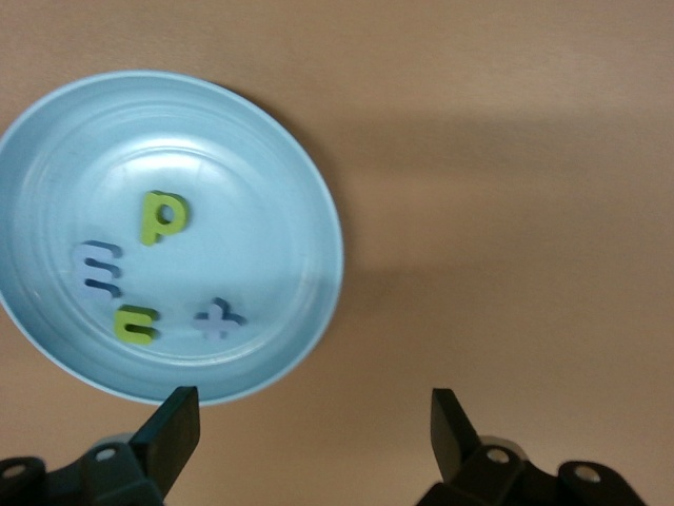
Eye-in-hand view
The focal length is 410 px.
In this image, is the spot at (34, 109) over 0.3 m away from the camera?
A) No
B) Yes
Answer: A) No
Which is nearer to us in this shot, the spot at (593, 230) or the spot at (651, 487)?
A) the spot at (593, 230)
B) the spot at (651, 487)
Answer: A) the spot at (593, 230)
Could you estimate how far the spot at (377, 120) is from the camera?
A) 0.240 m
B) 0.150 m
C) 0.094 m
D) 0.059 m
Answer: A) 0.240 m
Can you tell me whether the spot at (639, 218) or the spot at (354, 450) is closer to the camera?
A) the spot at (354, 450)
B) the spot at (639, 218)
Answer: B) the spot at (639, 218)
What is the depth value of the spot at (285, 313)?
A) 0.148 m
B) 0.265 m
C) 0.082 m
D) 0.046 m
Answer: B) 0.265 m
